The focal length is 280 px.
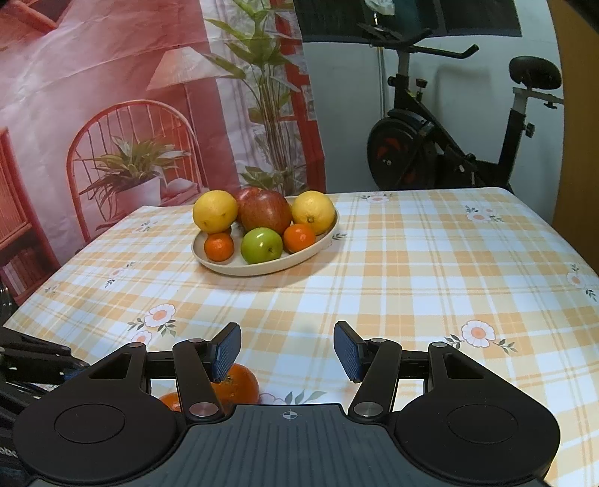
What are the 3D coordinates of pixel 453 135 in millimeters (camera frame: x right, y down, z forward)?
(868, -658, 1152)

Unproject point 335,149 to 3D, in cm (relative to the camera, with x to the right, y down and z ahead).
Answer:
(27.5, -62.8, 145.6)

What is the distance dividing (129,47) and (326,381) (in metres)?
0.906

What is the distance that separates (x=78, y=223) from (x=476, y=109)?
165.8 centimetres

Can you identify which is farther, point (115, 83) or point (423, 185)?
point (423, 185)

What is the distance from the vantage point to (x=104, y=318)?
29.8cm

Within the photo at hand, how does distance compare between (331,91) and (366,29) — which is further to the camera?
(331,91)

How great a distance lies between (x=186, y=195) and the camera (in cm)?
82.5

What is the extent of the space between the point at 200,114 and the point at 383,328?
815 mm

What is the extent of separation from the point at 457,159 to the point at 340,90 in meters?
0.844

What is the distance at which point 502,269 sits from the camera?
235 mm

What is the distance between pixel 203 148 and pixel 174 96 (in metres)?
0.197

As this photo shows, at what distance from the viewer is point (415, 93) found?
40.14 inches

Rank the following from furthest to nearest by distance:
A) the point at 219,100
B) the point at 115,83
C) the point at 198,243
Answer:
the point at 219,100, the point at 115,83, the point at 198,243

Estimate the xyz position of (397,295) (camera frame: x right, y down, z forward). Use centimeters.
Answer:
(10.3, 3.1, 24.4)

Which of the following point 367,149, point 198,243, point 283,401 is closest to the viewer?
point 283,401

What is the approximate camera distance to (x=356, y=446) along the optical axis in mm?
45

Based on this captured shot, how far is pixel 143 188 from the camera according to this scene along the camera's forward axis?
729 millimetres

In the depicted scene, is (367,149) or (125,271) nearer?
(125,271)

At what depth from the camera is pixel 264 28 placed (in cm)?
73.0

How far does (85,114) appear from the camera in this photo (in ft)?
1.752

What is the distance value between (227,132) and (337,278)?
0.745 metres

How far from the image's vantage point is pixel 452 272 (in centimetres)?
25.3
